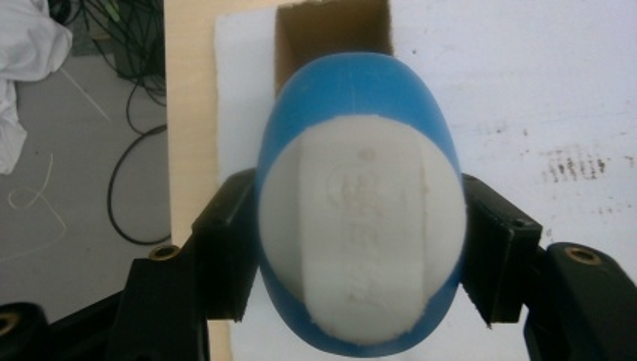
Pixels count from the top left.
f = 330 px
- distance camera to the point at <555, 169>: 39.8 cm
- closest to lens, the point at <528, 100> or the point at <105, 253>: the point at <528, 100>
- the point at <18, 97> to the point at <555, 169> straight line: 176.4 cm
- nearest to cam (the point at <45, 134>|the point at <507, 336>): the point at <507, 336>
- the point at <18, 97> z distance from camera: 129.1 cm
- camera range to the point at <128, 127>: 122.5 cm
